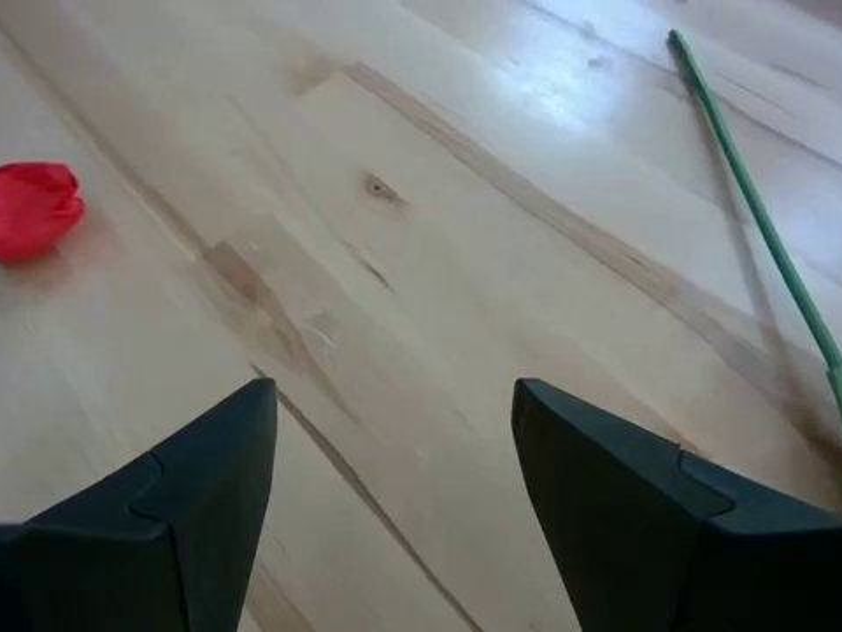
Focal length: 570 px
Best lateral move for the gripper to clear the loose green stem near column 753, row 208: left.
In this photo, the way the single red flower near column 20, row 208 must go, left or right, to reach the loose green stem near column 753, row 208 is right.
